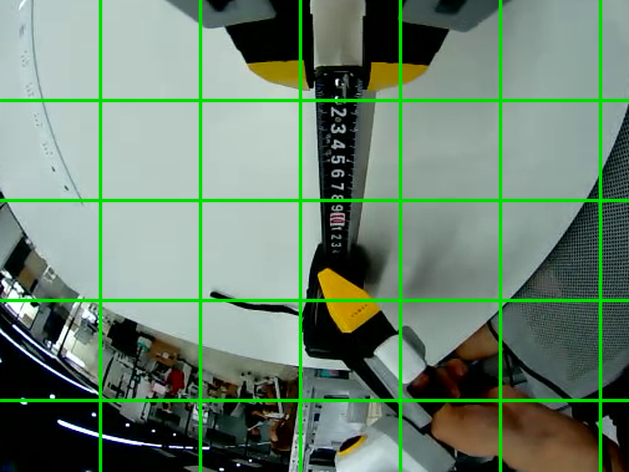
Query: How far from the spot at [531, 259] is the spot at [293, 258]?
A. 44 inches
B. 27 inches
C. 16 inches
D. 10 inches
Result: D
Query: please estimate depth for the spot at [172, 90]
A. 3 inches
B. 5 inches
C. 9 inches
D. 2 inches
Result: B
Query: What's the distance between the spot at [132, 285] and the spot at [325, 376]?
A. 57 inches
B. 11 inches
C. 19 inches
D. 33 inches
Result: D
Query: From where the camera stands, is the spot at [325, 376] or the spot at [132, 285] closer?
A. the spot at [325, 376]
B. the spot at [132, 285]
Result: B
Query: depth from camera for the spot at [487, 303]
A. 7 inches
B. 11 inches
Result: B
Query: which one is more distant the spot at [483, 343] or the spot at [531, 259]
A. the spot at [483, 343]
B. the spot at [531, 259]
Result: A
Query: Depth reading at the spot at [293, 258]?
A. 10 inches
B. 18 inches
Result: A
